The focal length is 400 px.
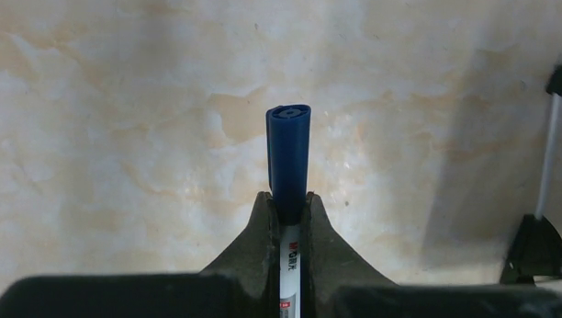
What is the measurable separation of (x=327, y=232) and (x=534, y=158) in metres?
0.21

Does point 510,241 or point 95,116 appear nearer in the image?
point 95,116

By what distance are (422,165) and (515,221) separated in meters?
0.09

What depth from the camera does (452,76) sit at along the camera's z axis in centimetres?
22.2

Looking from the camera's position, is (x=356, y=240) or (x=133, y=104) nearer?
(x=133, y=104)

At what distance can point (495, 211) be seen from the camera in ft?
0.86

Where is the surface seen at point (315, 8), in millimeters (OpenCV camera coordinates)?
(17, -75, 196)

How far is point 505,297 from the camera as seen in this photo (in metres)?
0.03

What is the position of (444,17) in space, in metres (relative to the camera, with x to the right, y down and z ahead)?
(0.088, -0.076, 0.208)

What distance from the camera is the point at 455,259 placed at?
272mm

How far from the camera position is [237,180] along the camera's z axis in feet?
0.73

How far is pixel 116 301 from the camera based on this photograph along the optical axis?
0.03 metres

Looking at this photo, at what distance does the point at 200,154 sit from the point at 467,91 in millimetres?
157

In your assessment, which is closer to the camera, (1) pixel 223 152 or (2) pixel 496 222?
(1) pixel 223 152

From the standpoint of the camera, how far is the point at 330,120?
0.720 ft

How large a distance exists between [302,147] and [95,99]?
0.13 m

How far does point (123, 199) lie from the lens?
217 mm
